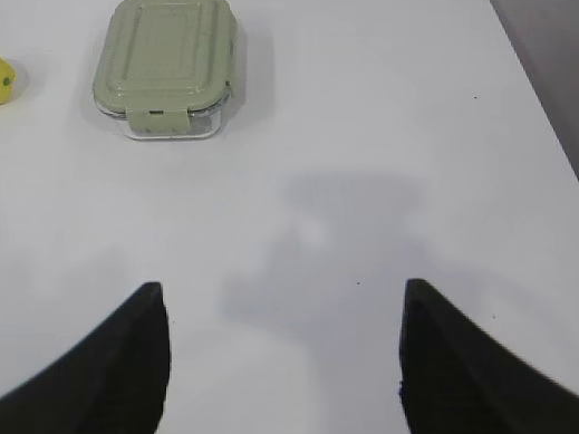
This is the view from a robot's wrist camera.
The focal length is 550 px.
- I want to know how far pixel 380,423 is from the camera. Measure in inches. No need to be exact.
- Close to 13 inches.
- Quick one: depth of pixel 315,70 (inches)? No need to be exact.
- Its depth is about 20 inches.
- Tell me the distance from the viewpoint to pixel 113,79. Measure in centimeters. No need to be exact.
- 41 centimeters.
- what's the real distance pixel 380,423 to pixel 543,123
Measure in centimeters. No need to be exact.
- My estimate is 29 centimeters.
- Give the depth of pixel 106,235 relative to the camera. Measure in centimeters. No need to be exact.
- That's 40 centimeters.
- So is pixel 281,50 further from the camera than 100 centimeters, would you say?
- no
